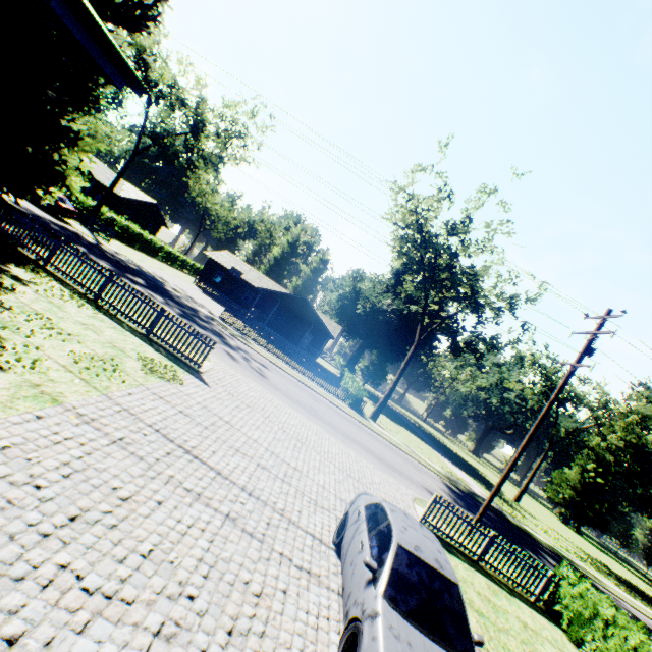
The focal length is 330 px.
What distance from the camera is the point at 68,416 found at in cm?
595

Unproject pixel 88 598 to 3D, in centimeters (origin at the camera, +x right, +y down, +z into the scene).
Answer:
(-258, 295, 353)

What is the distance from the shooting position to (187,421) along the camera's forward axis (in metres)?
8.50

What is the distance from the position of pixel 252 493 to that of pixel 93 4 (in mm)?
18159

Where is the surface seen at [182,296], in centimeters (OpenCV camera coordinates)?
(-1205, -245, 2745)

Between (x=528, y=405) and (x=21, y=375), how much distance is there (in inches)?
3663

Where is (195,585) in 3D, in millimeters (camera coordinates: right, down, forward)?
(-1780, 3526, 4434)

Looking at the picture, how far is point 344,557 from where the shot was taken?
6.39 m

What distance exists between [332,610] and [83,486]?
450cm

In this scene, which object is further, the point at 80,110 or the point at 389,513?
the point at 80,110

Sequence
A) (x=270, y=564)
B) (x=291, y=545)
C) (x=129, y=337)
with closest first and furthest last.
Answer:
(x=270, y=564) < (x=291, y=545) < (x=129, y=337)

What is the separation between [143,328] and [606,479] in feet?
253

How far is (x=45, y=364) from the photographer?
6965 millimetres

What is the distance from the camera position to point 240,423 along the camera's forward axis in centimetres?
1052

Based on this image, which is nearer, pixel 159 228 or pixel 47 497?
pixel 47 497

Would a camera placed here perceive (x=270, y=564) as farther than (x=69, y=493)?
Yes

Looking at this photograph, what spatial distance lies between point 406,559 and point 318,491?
14.3 feet

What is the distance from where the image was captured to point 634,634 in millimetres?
9406

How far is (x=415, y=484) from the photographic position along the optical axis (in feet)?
56.7

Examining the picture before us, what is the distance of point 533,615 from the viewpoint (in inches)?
424

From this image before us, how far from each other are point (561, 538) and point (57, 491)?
48499 mm

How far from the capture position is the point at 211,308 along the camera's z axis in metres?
32.8

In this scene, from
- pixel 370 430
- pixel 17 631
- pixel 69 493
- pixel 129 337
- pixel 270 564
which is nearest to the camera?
pixel 17 631
